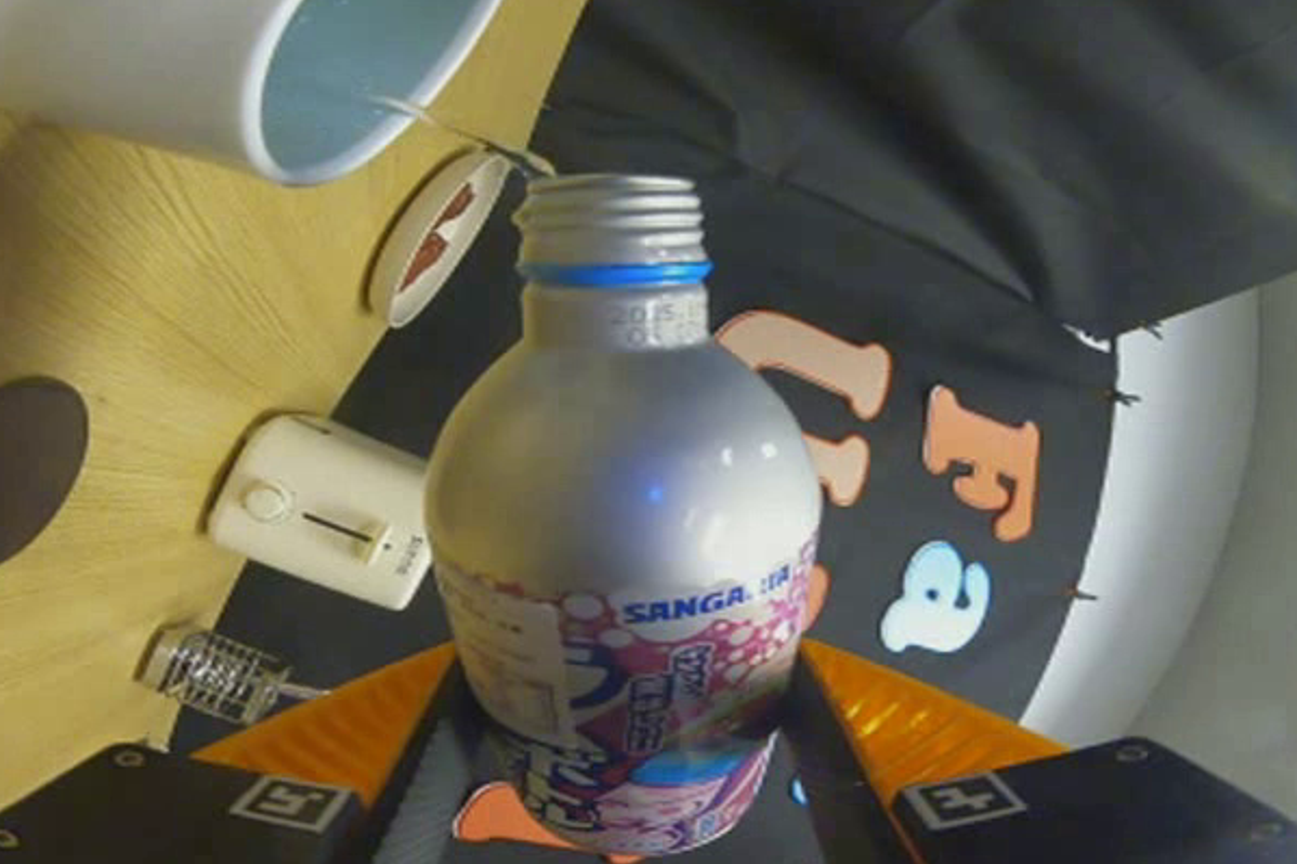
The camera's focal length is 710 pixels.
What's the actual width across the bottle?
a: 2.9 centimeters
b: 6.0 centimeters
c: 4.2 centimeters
b: 6.0 centimeters
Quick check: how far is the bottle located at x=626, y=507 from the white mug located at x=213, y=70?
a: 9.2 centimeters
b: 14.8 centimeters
a: 9.2 centimeters
